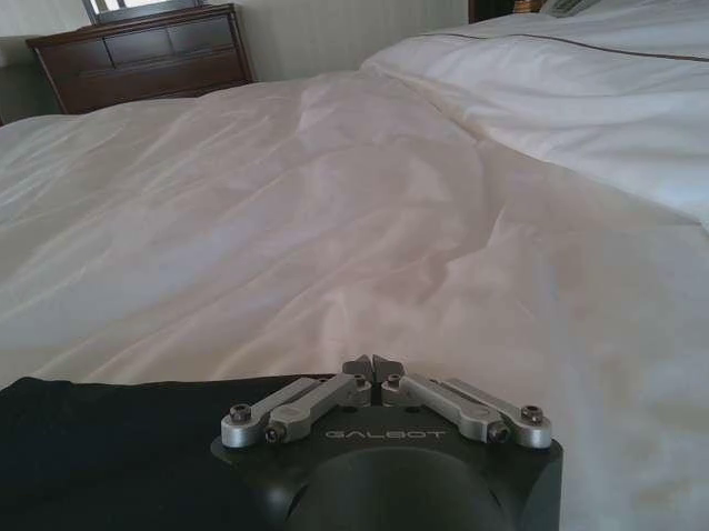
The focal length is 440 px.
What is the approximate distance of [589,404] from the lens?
0.625 ft

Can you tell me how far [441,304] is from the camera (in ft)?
0.839

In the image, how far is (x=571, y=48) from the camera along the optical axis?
0.544 m

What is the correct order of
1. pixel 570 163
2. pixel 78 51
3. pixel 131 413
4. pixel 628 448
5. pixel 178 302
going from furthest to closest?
1. pixel 78 51
2. pixel 570 163
3. pixel 178 302
4. pixel 131 413
5. pixel 628 448

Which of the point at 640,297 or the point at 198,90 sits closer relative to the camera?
the point at 640,297

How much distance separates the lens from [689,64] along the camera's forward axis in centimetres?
40.3

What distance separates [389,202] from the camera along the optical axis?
0.414 meters

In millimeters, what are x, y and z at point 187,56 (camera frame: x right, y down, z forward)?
(-952, -1195, 2461)

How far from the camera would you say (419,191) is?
423 mm

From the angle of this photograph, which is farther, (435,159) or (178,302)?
(435,159)

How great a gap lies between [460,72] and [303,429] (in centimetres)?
78.6

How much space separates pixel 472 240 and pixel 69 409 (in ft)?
0.904

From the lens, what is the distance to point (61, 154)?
2.537ft

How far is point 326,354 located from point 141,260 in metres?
0.219

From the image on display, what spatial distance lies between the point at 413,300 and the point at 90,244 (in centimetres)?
33.6

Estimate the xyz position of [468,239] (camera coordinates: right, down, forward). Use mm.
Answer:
(86, -20, 330)

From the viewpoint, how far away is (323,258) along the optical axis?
0.359 metres

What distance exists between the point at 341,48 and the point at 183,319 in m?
3.074

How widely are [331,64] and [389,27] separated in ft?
1.520

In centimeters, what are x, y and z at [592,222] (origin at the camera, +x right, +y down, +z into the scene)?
(18.0, -3.2, 32.9)

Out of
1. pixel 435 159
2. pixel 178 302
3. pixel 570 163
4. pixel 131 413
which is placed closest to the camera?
pixel 131 413

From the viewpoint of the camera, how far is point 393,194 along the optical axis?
427 mm

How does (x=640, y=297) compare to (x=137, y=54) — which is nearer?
(x=640, y=297)
